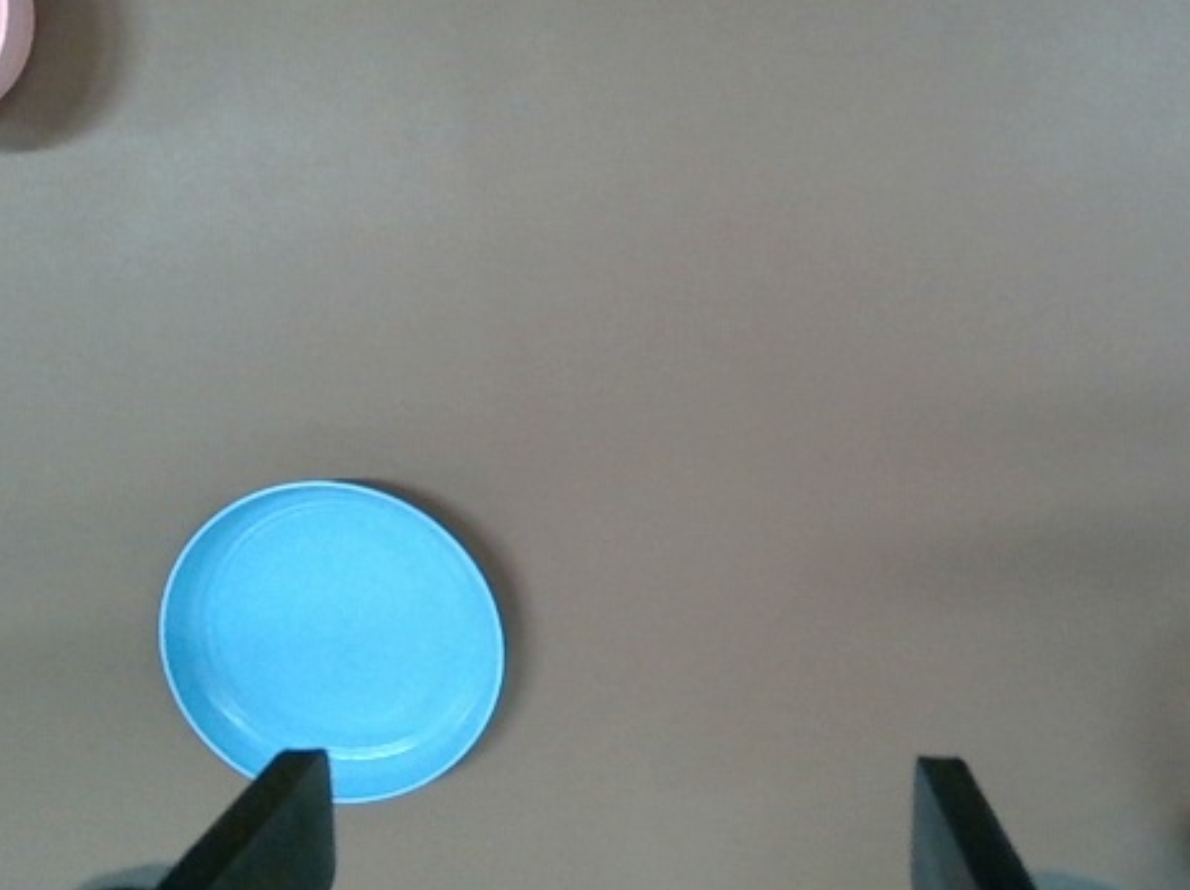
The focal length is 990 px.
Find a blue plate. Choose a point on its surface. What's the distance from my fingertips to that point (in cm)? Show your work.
Where the fingertips would meet: pixel (632, 781), depth ≈ 16.4 cm
Blue plate: pixel (328, 620), depth ≈ 58.6 cm
Forward = object depth - fingertip depth = 58.6 - 16.4 = 42.2 cm
Right of the fingertips ≈ -20.8 cm
Down from the fingertips ≈ 5.9 cm
Distance = sqrt(forward^2 + right^2 + down^2) = sqrt(42.2^2 + (-20.8)^2 + 5.9^2) = 47.4 cm
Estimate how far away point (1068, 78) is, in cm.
52.9
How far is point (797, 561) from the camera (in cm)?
58.2
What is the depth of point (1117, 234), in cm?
54.4
